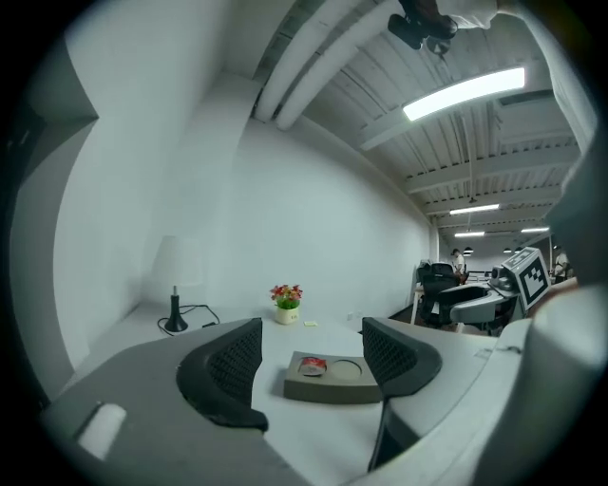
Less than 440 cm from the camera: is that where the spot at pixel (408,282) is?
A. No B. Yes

B. Yes

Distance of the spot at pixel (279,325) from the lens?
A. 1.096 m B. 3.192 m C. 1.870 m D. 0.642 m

D. 0.642 m

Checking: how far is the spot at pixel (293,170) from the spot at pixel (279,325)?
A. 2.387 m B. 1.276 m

B. 1.276 m

